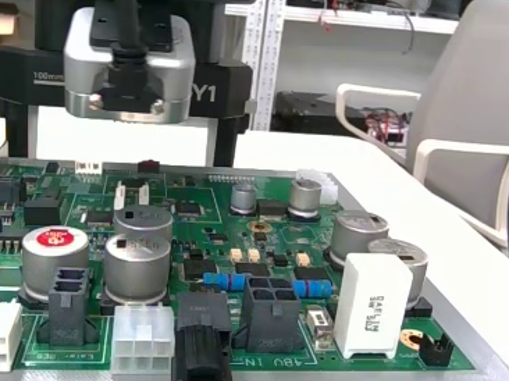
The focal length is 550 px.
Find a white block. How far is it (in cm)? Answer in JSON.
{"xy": [373, 299], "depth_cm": 14.7}
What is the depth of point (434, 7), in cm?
257.0
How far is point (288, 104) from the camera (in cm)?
251.4
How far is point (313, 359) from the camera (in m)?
0.150
